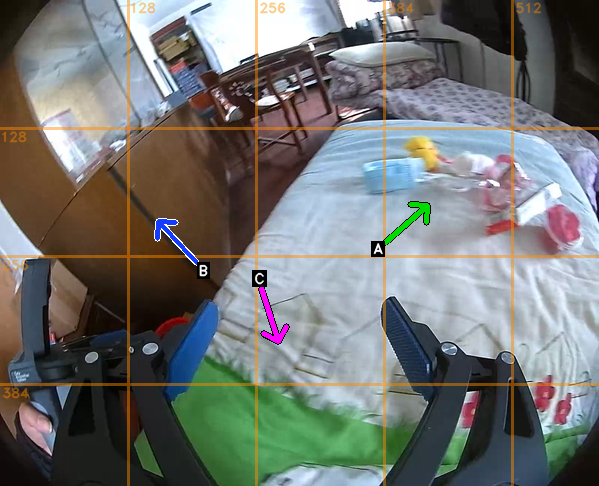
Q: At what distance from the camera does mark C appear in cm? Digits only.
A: 18.4
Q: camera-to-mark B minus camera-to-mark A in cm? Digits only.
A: 33.6
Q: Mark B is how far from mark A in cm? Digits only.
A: 63.7
